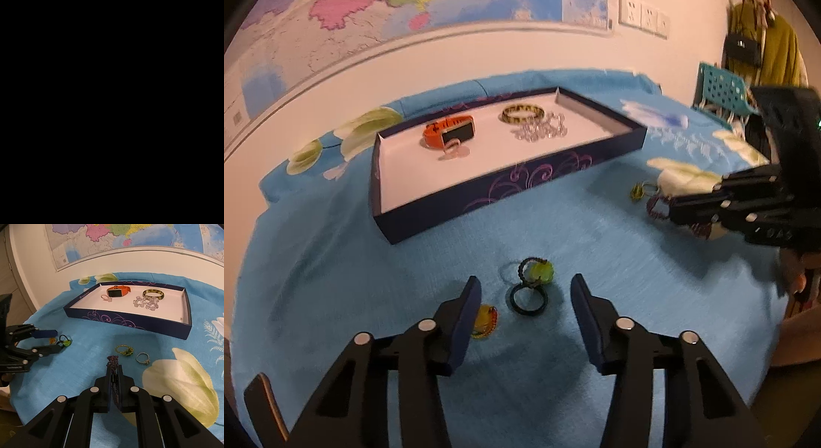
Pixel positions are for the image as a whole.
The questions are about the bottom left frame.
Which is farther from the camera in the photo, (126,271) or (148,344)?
(126,271)

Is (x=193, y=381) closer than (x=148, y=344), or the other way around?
(x=193, y=381)

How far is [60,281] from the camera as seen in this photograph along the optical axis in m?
0.600

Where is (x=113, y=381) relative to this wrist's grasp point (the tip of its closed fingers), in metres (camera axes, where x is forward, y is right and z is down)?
(-0.020, -0.001, 0.004)

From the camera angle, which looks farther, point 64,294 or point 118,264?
point 64,294

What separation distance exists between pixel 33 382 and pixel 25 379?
3.4cm

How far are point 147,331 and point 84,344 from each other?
11.4cm

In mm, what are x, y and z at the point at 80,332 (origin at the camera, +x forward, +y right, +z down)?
(214, -66, -8)

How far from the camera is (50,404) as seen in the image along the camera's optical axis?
0.054 m

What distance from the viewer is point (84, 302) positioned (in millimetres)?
311

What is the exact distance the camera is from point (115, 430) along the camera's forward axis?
0.080 metres

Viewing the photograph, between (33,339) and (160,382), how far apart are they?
319 millimetres

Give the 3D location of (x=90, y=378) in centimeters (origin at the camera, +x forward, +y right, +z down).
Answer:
(13.6, -3.0, 5.8)

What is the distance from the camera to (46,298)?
846 millimetres

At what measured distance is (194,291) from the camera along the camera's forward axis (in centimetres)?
25.1

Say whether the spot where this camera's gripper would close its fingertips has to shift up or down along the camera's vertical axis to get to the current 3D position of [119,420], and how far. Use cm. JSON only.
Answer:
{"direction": "down", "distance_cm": 4.7}

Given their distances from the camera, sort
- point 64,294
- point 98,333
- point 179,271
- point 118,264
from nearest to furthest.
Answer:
point 98,333 → point 179,271 → point 118,264 → point 64,294

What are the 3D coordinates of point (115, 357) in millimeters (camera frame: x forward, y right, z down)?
(131, 4, 28)

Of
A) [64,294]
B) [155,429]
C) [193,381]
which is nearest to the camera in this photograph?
[155,429]

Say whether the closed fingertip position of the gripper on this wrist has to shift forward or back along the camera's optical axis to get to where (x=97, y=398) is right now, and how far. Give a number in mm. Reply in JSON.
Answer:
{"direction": "back", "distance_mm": 56}

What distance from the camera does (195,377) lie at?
0.098m

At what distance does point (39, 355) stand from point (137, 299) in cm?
24.1

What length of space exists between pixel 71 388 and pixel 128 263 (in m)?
0.438

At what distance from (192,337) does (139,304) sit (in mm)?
141

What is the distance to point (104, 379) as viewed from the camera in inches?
3.52

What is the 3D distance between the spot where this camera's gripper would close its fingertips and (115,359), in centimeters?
1.7

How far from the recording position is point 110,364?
0.399ft
